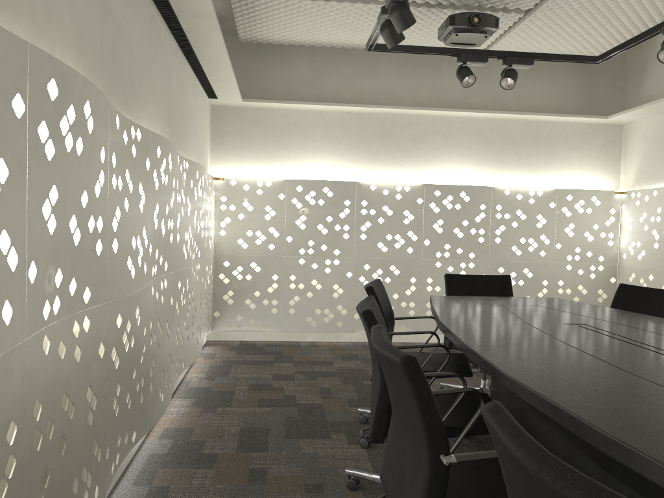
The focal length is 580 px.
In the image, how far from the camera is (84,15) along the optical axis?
177 centimetres

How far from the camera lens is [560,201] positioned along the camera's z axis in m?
5.08

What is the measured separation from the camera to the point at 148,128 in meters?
2.64

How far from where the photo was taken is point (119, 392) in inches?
80.7

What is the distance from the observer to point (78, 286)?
1.64m

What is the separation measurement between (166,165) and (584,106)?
13.3 feet

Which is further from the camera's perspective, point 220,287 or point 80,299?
point 220,287

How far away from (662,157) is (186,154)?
3769 millimetres

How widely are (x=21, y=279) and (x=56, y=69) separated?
1.68 ft

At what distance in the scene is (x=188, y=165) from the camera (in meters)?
3.50

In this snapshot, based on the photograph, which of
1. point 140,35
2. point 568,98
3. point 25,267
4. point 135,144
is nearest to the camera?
point 25,267

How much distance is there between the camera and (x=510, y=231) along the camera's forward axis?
5049mm

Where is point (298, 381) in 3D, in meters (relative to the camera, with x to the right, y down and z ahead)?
(-0.22, 0.87, 3.77)

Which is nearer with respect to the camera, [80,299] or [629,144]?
[80,299]

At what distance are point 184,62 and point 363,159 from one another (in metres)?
1.95

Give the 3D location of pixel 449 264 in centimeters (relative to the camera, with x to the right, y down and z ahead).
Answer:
(103, 14, 503)

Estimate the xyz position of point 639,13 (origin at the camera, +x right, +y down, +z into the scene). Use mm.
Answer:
(2053, -1568, 3836)

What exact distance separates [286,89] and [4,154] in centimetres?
399

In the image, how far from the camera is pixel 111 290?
6.25ft

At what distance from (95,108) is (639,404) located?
1.60 meters

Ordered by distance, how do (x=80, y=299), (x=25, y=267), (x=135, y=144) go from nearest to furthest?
(x=25, y=267) → (x=80, y=299) → (x=135, y=144)

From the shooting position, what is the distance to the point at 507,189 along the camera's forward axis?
5.05 m

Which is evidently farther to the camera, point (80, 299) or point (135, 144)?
point (135, 144)
